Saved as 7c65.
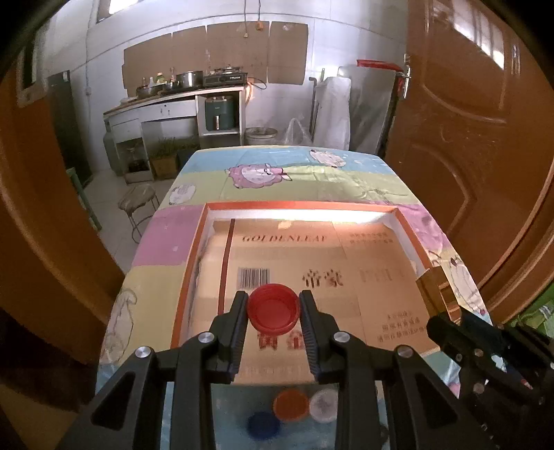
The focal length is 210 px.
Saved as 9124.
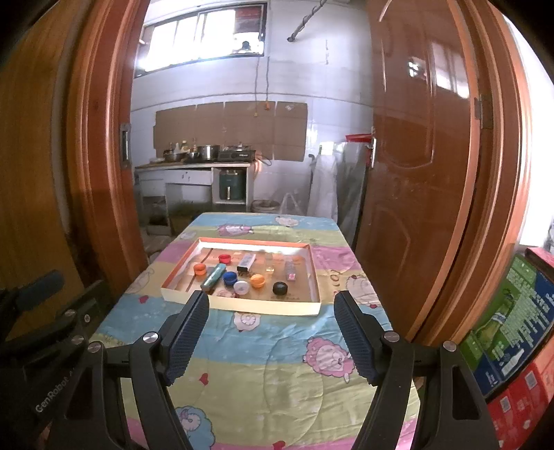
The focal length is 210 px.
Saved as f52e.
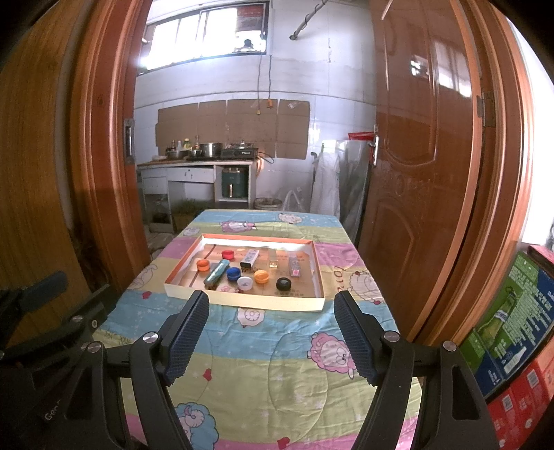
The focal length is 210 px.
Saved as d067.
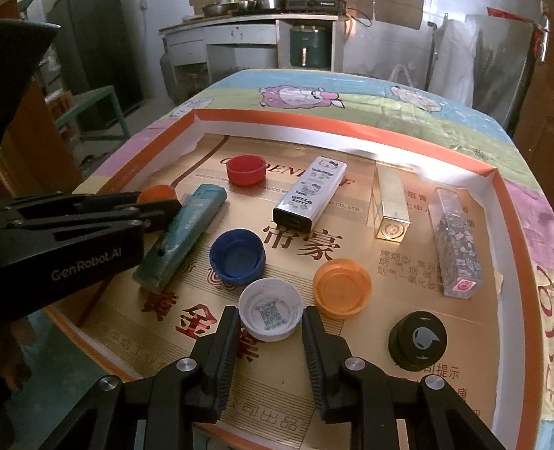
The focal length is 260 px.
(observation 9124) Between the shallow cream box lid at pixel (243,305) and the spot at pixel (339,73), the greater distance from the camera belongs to the spot at pixel (339,73).
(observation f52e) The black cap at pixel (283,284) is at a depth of 41.1 cm.
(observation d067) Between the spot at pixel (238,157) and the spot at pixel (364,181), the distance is 10.0 cm.
